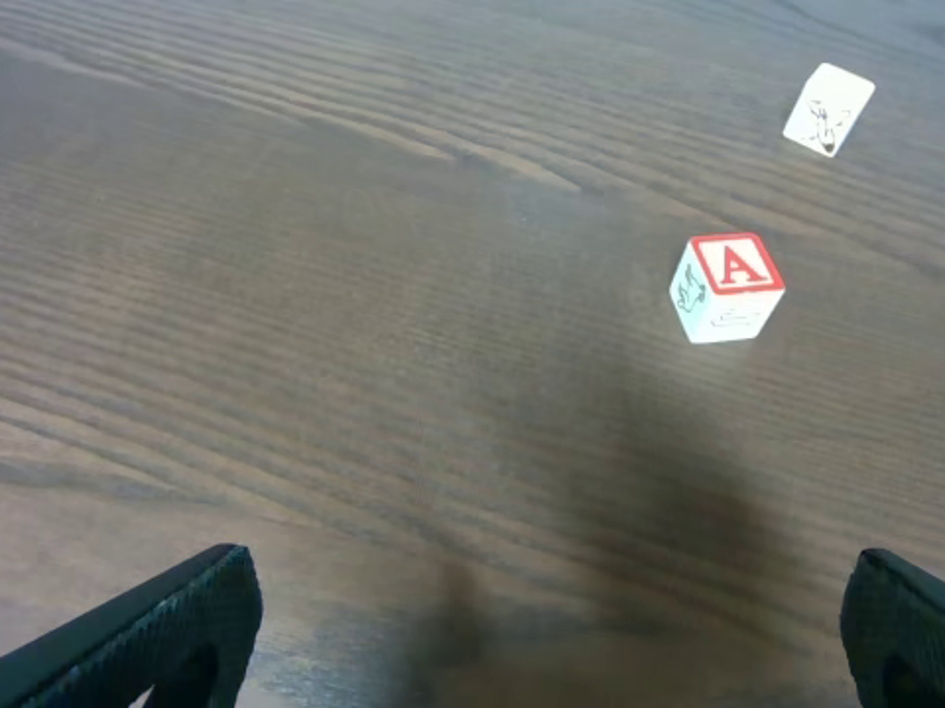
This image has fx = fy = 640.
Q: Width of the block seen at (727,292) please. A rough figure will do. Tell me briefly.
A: 0.04 meters, roughly.
